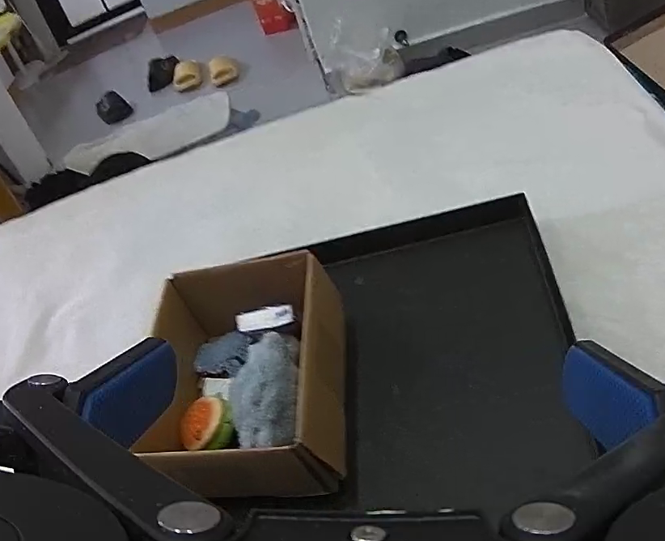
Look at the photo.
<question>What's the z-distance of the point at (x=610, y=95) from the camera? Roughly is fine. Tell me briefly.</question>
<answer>About 70cm from the camera.</answer>
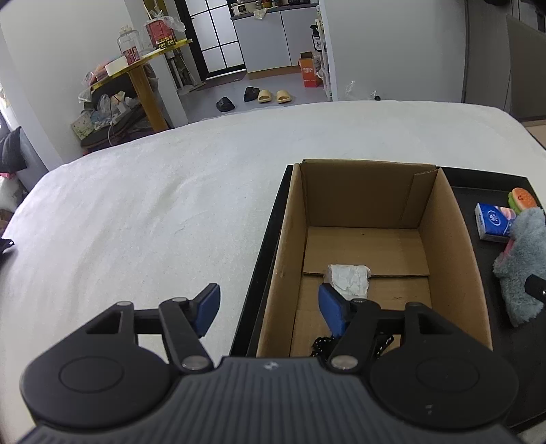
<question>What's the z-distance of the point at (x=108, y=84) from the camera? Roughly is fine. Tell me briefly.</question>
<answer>About 114cm from the camera.</answer>
